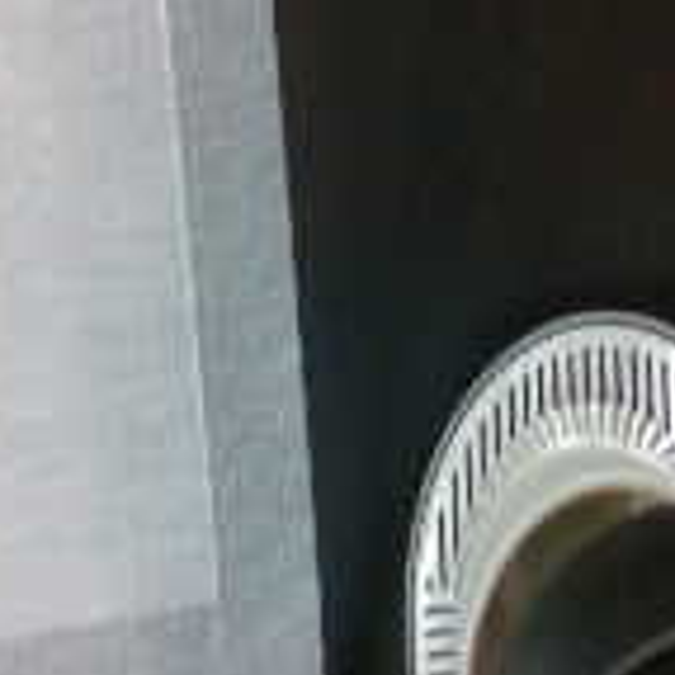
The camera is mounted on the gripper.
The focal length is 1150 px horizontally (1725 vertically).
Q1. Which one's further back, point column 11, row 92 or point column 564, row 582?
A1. Point column 11, row 92.

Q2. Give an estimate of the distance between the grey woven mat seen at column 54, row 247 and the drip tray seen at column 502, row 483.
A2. 19.2 centimetres.

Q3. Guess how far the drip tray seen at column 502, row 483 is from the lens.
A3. 41.7 centimetres.

